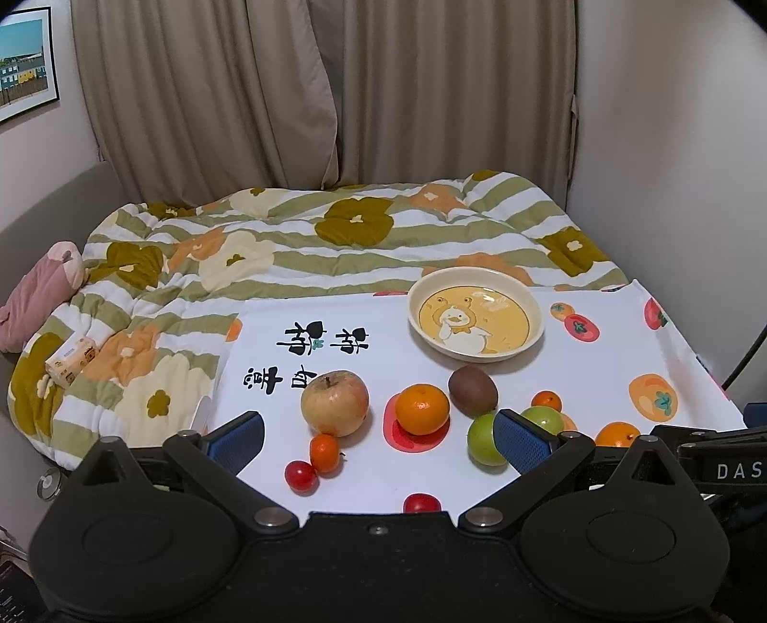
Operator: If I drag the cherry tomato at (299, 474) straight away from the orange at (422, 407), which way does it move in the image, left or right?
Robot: left
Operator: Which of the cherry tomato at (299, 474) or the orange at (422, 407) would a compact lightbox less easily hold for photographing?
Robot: the orange
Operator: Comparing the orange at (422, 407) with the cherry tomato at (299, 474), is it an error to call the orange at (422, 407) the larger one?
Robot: no
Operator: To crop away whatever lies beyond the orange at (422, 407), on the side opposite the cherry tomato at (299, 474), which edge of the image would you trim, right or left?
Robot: right
